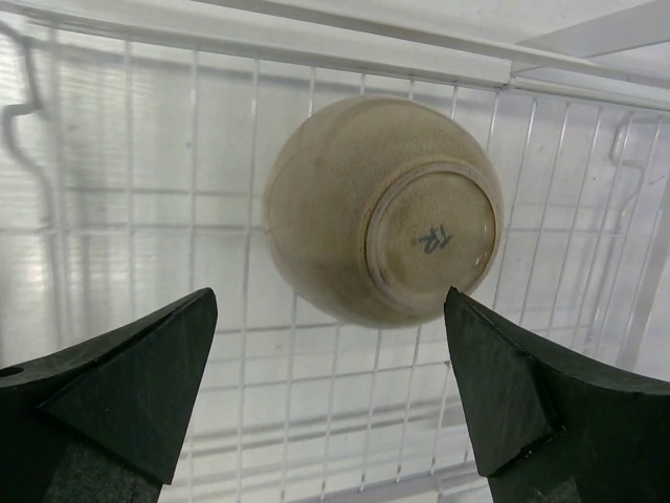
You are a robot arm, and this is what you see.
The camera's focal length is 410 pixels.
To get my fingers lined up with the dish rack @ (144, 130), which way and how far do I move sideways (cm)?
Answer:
left 9.9 cm
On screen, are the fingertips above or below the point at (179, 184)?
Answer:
below
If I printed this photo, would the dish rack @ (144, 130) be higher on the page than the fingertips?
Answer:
yes
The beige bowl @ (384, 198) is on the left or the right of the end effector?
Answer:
right
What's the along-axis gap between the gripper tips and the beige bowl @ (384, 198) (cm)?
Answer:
around 3.0 cm
